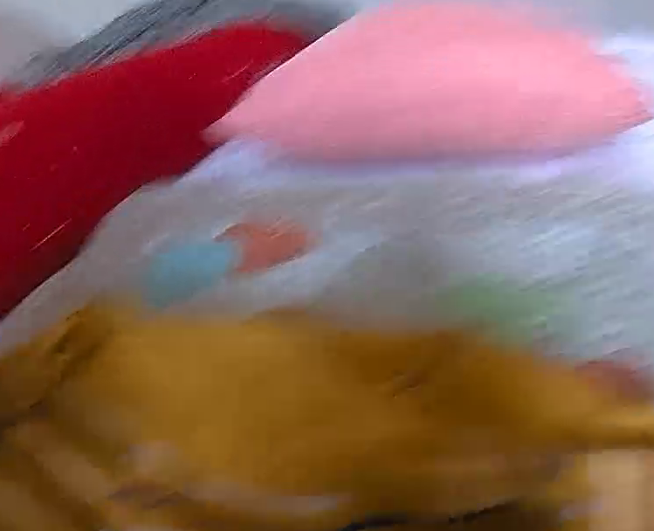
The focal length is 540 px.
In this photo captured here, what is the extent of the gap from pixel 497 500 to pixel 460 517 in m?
0.016

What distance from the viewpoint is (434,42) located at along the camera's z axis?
47.5 cm

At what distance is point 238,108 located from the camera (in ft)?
1.819

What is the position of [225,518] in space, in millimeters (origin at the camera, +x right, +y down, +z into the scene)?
(-44, 111, 215)

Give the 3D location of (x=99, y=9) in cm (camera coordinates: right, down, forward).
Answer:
(-78.8, -100.9, 172.3)

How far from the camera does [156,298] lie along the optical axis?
43.8 centimetres

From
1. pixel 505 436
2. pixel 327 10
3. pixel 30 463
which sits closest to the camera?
pixel 505 436

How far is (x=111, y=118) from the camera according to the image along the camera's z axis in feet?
2.046

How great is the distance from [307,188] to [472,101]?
18.3cm

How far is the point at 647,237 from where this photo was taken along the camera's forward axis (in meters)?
0.337

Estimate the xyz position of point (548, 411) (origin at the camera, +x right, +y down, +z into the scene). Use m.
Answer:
(0.099, 0.059, 0.217)

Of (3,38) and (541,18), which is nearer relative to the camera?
(541,18)

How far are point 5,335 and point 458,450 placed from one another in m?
0.445

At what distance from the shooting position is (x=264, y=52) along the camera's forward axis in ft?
3.056

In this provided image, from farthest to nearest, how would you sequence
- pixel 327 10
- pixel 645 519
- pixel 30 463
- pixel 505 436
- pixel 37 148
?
1. pixel 327 10
2. pixel 37 148
3. pixel 30 463
4. pixel 505 436
5. pixel 645 519

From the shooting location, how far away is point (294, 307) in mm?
365

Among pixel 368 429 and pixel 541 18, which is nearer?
pixel 368 429

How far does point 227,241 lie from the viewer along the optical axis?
47.8cm

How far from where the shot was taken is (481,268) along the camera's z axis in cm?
35.0

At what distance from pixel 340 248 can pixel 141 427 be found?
20.9cm

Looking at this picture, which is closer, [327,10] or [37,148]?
[37,148]

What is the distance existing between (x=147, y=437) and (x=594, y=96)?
1.421 feet

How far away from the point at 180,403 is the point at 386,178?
0.316 meters
